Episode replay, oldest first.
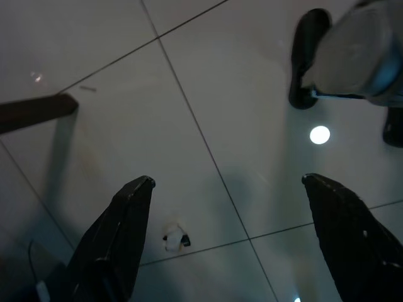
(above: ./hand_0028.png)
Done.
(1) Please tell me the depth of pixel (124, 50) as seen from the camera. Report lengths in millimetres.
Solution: 601 millimetres.
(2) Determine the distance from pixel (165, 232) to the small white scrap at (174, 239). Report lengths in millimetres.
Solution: 39 millimetres.
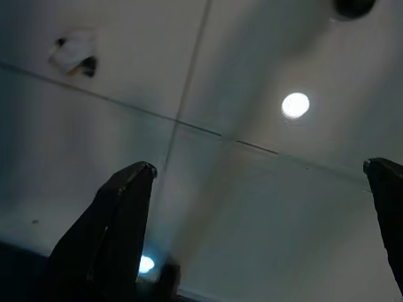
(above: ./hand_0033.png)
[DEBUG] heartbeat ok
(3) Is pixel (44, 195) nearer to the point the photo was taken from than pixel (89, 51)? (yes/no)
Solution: No.
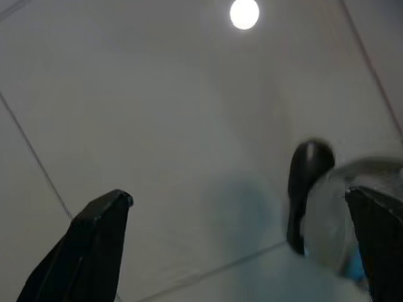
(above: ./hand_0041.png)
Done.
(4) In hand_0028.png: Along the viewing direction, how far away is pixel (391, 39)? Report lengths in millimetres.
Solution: 183 millimetres.
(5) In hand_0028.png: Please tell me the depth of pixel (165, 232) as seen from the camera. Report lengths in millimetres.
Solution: 782 millimetres.
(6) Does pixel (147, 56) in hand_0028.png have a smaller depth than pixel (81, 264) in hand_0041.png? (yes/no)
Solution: No.
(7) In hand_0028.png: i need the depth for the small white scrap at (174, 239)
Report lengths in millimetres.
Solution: 765 millimetres.
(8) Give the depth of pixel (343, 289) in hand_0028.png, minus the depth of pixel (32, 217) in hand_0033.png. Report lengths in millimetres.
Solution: -806 millimetres.
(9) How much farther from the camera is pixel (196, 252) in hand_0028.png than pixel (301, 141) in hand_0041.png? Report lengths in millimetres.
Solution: 215 millimetres.
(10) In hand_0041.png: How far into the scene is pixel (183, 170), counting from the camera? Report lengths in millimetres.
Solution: 634 millimetres.
